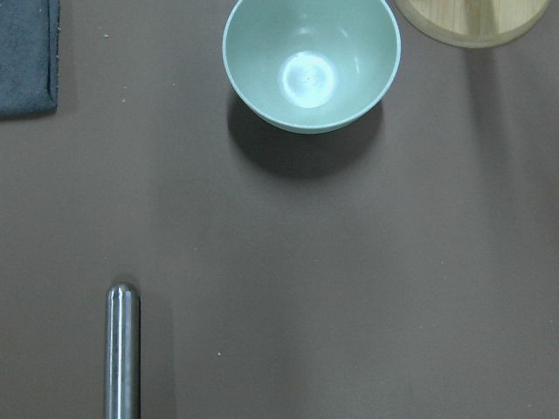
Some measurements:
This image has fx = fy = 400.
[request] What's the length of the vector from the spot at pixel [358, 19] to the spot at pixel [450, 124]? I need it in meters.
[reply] Straight line: 0.117 meters.
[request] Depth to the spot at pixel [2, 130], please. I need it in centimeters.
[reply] It's about 35.8 centimeters away.
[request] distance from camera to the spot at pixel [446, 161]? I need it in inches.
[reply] It's about 13.4 inches away.
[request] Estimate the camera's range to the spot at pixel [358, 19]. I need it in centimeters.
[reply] 32.8 centimeters, roughly.
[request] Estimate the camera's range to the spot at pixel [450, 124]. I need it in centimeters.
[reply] Approximately 34.6 centimeters.
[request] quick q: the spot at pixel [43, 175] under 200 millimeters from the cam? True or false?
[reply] false
